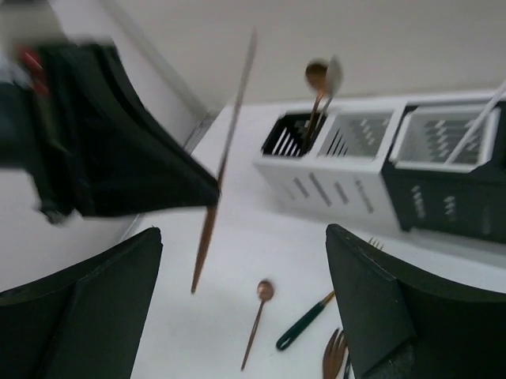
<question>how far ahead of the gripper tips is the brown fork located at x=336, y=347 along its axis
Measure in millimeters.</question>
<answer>The brown fork located at x=336, y=347: 13 millimeters.</answer>
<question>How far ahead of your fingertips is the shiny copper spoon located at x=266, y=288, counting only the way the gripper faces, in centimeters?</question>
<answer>About 10.4 centimeters.</answer>
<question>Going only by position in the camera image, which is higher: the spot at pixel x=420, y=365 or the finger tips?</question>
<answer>The finger tips are higher in the camera image.</answer>
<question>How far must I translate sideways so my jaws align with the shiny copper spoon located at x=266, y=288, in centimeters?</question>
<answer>2.3 centimeters right.</answer>
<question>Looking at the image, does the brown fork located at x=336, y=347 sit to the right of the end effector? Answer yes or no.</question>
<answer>Yes</answer>
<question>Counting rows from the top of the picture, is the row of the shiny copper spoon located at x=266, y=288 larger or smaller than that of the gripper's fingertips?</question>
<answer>The row number is larger for the shiny copper spoon located at x=266, y=288.</answer>
